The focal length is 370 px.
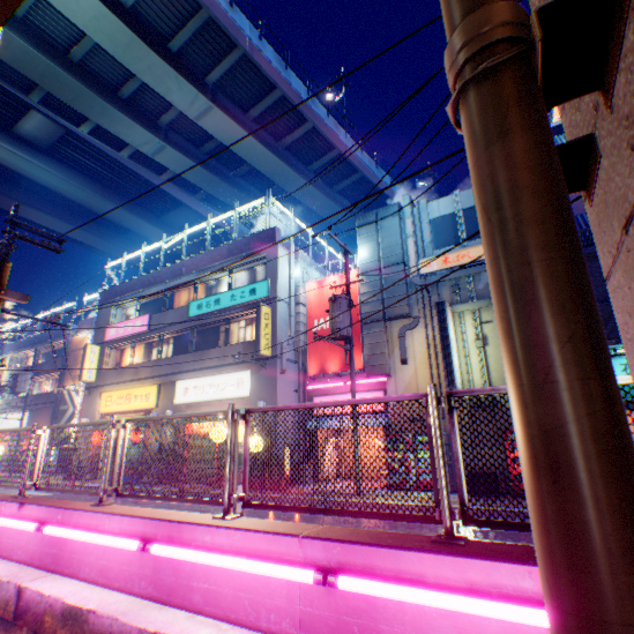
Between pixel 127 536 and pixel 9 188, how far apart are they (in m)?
42.7

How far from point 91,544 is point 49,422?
1368 inches

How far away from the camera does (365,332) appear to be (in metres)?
16.9

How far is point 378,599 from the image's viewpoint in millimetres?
2872

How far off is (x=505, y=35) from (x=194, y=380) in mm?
20761

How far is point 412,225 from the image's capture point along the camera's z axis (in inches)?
685

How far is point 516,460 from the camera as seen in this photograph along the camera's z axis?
12797 millimetres

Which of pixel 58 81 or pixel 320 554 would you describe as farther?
pixel 58 81

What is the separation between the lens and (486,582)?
2.55 meters

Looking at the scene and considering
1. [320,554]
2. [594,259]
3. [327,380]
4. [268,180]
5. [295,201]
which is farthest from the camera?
[295,201]

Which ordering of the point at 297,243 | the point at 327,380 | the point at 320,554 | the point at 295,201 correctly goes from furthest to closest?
1. the point at 297,243
2. the point at 295,201
3. the point at 327,380
4. the point at 320,554

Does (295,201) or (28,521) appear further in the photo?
(295,201)

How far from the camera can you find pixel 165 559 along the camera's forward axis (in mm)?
4088

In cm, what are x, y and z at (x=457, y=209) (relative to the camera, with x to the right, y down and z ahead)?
(629, -476, 1661)

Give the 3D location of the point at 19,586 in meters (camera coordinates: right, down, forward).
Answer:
(-3.70, 3.35, 4.50)

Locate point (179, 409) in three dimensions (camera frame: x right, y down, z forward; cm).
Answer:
(-758, 513, 2027)

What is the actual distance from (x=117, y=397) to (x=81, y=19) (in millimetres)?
20853

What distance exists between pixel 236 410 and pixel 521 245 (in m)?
4.45

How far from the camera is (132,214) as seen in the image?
3788cm

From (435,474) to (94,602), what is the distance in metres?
3.88

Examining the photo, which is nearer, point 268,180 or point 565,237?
point 565,237

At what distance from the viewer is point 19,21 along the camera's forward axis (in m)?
20.7

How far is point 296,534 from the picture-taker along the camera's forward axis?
340cm
